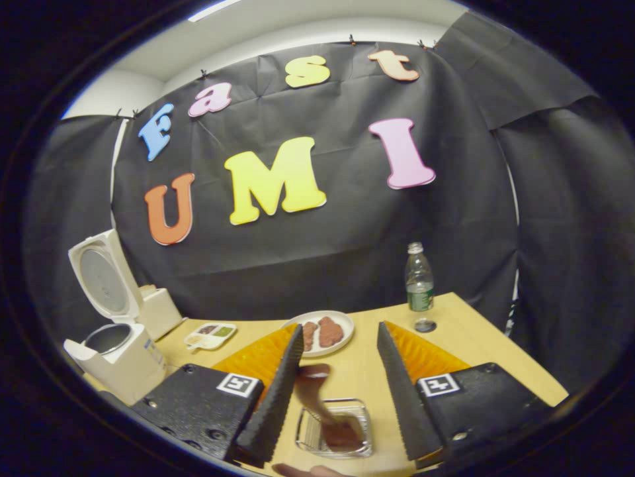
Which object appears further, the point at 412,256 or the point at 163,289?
the point at 163,289

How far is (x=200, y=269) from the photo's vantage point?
78.4 cm

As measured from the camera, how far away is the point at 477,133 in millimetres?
558

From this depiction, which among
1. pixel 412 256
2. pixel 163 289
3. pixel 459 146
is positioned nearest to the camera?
pixel 412 256

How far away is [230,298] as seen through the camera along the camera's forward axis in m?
0.777

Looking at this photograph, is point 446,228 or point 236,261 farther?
point 236,261

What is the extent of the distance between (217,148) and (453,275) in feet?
3.668

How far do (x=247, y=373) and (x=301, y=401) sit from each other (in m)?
0.331

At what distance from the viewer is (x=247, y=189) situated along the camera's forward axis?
30.01 inches

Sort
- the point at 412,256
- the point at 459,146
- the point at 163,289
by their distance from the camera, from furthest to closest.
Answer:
1. the point at 163,289
2. the point at 459,146
3. the point at 412,256

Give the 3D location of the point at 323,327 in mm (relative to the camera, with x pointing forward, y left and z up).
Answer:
(542, -11, -278)

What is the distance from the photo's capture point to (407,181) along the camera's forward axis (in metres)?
0.659

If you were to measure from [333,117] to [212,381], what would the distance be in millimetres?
862

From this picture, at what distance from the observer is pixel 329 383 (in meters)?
0.322

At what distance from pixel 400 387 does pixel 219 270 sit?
2.724 ft

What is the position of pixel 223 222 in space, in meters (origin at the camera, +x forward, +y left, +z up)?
(0.772, 0.369, 0.069)

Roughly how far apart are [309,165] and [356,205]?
0.239 metres

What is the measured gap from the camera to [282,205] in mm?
751

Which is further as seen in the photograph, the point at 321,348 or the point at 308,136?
the point at 308,136

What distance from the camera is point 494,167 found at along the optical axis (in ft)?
1.858

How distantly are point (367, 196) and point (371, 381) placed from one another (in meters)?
0.612

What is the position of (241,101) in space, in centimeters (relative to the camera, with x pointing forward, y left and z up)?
(72.0, 36.2, 69.8)

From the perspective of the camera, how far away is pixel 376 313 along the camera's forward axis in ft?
1.924
